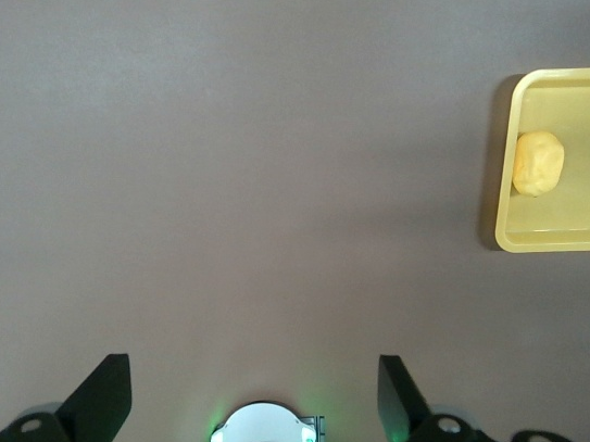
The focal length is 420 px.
[request] Does pixel [159, 384] fall at a range of less than 30 cm from the camera?
[reply] no
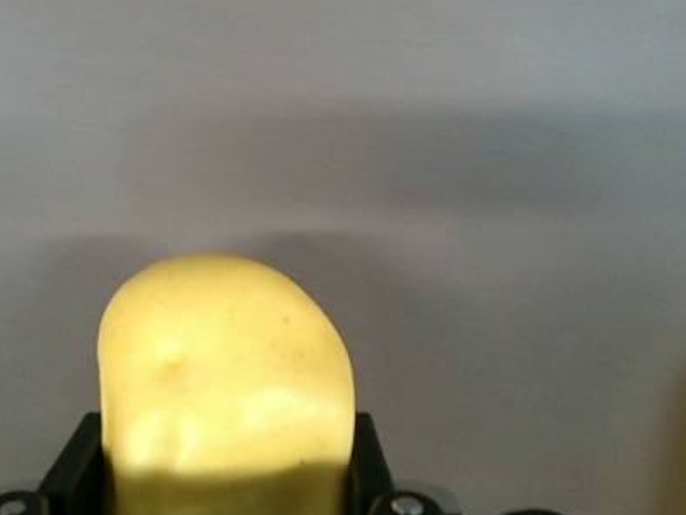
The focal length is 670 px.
[request] Does pixel [454, 488] fall at a range of less than 50 cm from the camera?
[reply] yes
